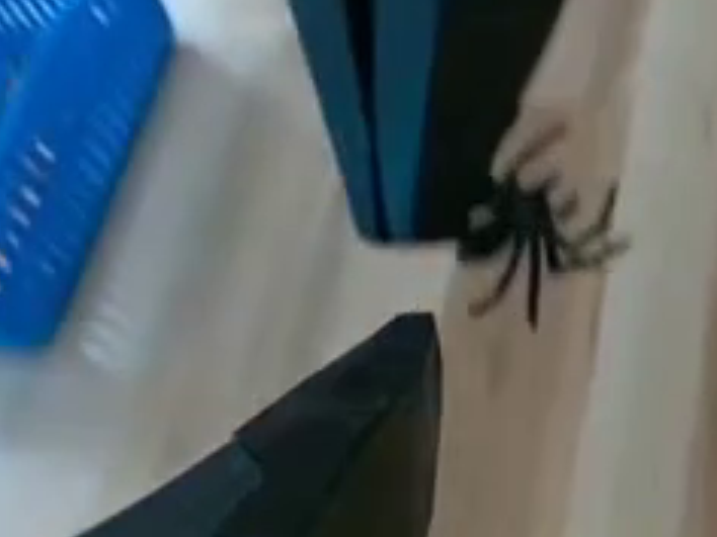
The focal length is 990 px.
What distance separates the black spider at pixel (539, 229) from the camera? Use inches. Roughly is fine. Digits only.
6

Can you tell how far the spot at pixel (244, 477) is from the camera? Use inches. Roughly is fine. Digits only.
3

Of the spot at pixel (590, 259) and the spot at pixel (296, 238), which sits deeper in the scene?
spot at pixel (296, 238)

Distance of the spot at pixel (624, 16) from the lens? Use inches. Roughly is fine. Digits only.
11

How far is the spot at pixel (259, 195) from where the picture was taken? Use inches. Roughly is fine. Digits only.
12

